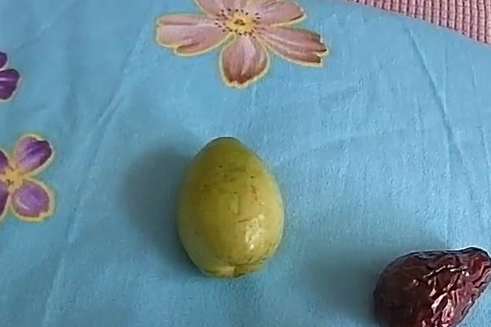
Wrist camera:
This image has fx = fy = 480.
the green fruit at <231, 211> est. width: 4 centimeters
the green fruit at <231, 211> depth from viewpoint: 16 centimeters
